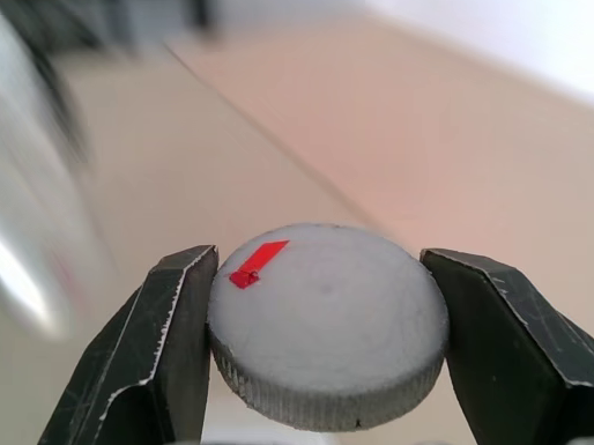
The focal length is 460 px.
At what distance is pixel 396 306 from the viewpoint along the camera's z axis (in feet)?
0.281

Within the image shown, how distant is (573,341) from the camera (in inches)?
2.53

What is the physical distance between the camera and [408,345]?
0.259ft

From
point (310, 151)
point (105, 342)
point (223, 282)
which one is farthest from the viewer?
point (310, 151)

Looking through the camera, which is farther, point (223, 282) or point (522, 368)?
point (223, 282)

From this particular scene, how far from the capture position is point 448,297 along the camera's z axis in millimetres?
89

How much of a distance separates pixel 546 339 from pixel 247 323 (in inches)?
1.87

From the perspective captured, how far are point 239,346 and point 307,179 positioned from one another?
314 mm

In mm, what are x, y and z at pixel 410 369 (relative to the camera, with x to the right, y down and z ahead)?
(19, 24, 76)

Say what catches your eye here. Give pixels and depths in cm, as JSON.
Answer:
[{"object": "lid", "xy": [326, 320], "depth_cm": 8.3}]

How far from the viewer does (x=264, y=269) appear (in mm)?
95

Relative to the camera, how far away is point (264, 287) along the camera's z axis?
0.090m

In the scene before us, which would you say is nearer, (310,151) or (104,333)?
(104,333)

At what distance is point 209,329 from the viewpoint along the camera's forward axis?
0.276 ft

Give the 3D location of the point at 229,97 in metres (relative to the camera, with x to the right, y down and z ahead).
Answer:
(-0.074, -0.137, 0.499)

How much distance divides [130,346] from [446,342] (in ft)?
0.180

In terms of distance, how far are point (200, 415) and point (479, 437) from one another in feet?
0.157

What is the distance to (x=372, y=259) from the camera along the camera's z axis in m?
0.096
